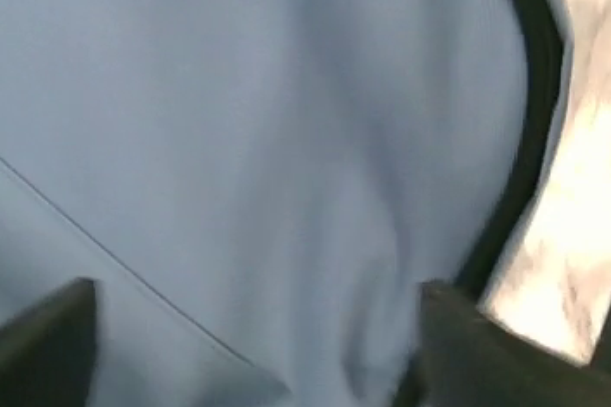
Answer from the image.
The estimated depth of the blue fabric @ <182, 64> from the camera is 20.7 centimetres.
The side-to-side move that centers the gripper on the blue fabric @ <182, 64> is 2.6 centimetres left.
